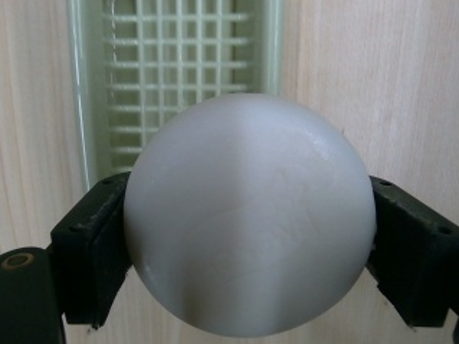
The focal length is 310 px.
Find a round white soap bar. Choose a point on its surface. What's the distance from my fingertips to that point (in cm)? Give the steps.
Where the fingertips would meet: pixel (241, 193), depth ≈ 11.4 cm
Round white soap bar: pixel (251, 209), depth ≈ 7.0 cm
Forward = object depth - fingertip depth = 7.0 - 11.4 = -4.4 cm
Right of the fingertips ≈ -0.1 cm
Down from the fingertips ≈ 0.1 cm
Distance = √(forward² + right² + down²) = √((-4.4)² + (-0.1)² + 0.1²) = 4.4 cm
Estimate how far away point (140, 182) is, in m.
0.074
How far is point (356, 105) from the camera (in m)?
0.153
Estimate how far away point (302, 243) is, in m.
0.072
